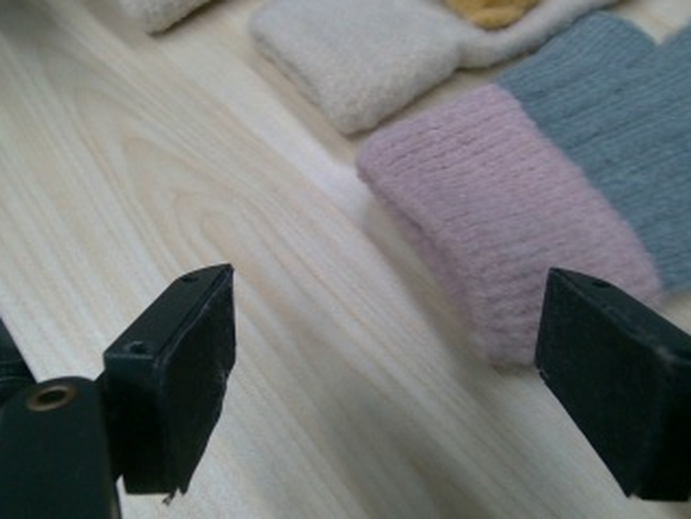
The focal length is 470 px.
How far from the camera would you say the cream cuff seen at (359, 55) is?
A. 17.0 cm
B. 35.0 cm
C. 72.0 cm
A

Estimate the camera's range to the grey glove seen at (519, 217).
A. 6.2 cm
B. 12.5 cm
B

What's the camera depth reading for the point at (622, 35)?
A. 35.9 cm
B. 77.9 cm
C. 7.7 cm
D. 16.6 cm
D

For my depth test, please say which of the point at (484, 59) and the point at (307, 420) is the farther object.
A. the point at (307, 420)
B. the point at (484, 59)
B

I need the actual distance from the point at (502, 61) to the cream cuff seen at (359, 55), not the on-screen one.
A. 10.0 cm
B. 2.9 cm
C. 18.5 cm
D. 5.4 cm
D

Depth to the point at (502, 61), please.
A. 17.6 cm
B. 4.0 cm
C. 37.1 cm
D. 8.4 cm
A

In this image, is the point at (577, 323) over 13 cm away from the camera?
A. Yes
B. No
B

